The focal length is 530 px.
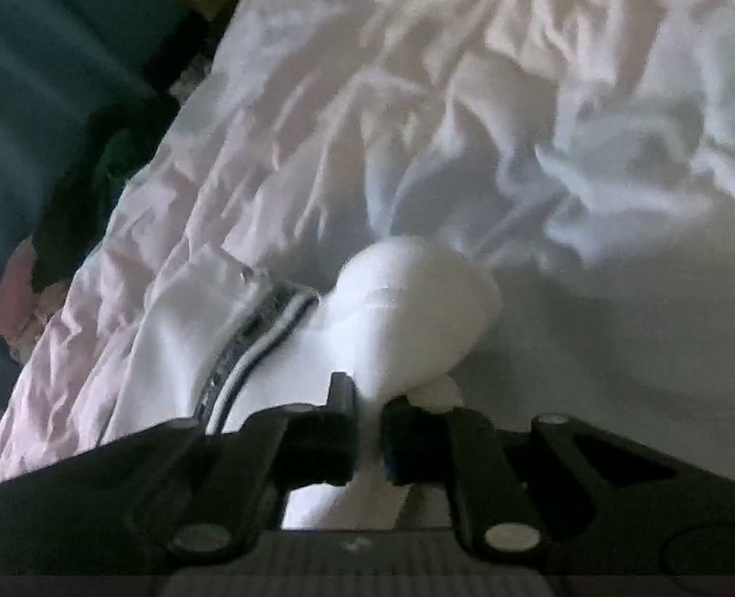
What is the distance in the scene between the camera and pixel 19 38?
1.12 meters

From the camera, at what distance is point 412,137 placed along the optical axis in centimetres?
28.3

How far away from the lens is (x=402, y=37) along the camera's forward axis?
13.44 inches

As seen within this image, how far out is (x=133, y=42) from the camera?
1.31 metres

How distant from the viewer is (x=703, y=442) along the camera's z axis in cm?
13.0

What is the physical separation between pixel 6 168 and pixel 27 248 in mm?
247

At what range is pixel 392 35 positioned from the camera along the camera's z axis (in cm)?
35.4

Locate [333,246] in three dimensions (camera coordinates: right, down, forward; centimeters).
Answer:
(-1.8, -2.8, 28.2)

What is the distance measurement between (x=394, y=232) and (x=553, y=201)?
0.266ft

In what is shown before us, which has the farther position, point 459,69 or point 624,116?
point 459,69

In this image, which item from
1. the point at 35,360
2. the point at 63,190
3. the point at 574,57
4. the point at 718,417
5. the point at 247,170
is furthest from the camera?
the point at 63,190

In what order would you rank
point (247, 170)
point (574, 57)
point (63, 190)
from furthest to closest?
1. point (63, 190)
2. point (247, 170)
3. point (574, 57)

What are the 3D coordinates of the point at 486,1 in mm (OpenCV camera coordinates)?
(77, -189, 297)

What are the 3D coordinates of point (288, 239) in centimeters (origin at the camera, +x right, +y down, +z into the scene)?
(-4.7, -3.5, 31.1)

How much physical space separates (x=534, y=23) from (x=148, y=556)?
300 millimetres

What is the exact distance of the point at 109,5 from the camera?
48.87 inches

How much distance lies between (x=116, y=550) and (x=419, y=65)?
322 mm

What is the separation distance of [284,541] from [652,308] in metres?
0.15

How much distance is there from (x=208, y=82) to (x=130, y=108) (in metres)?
0.77

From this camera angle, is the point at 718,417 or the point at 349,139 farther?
the point at 349,139

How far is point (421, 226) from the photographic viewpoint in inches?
9.72

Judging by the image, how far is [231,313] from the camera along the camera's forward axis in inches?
10.28

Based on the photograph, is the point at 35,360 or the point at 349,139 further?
the point at 35,360
